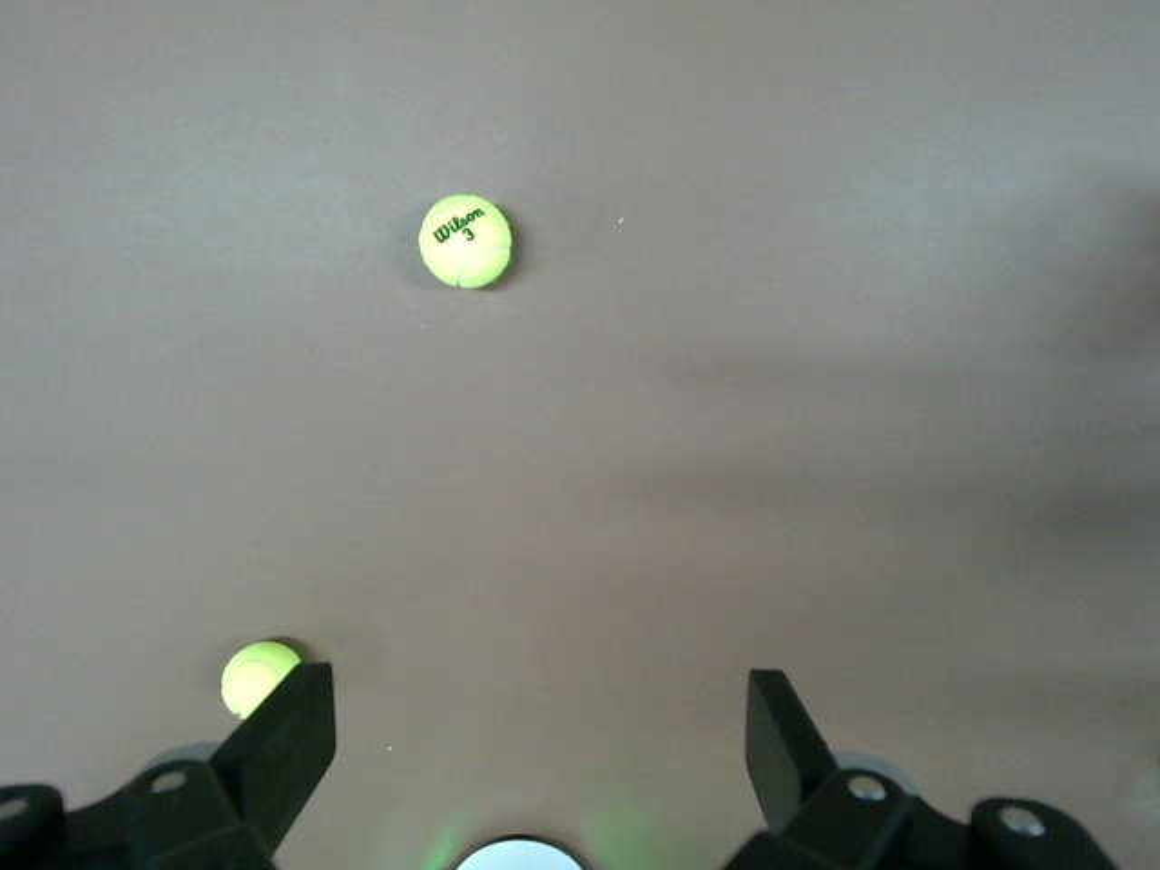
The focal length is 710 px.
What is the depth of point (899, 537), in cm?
63.7
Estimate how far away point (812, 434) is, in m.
0.612
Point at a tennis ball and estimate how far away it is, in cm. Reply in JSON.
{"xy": [464, 236], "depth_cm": 50.7}
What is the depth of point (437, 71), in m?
0.537
